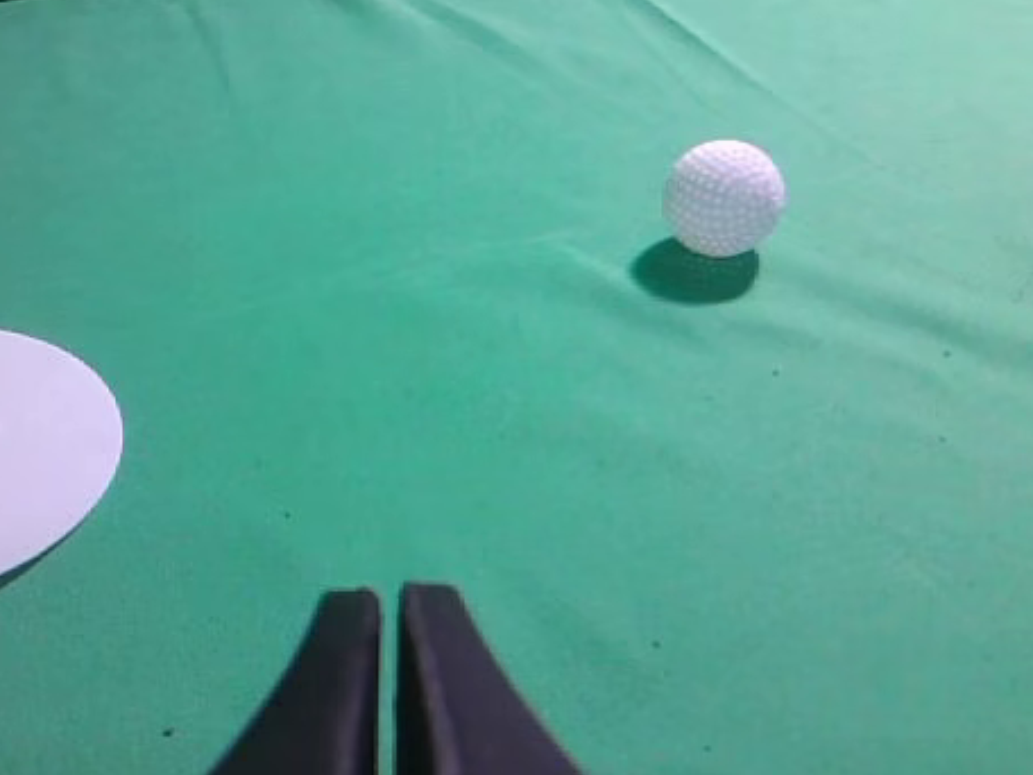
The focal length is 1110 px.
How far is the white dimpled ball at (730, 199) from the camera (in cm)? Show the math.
Actual size ≈ 3.8 cm
Endpoints: (664, 199), (784, 199)
Size in the image = 784 − 664 = 120 px
Depth = focal length × actual size ÷ size in the image = 1110 × 3.8 ÷ 120 = 35.1 cm
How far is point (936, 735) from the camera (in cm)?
24.7
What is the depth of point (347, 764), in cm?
8.2
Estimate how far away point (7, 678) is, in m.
0.276
